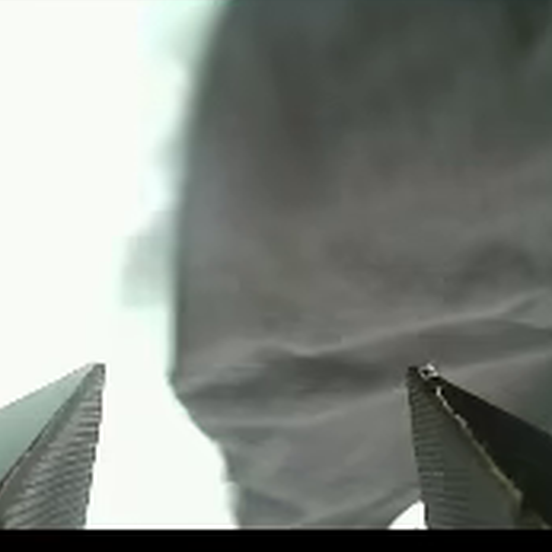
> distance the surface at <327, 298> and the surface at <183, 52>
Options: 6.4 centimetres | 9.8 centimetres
9.8 centimetres
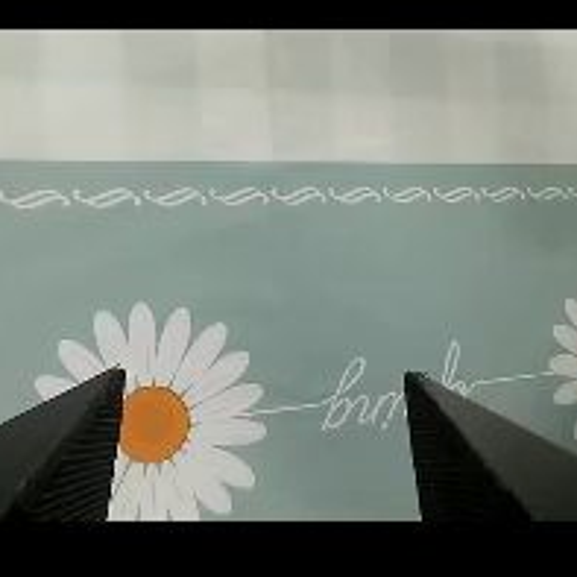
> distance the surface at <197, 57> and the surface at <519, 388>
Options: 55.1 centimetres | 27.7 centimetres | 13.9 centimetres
27.7 centimetres
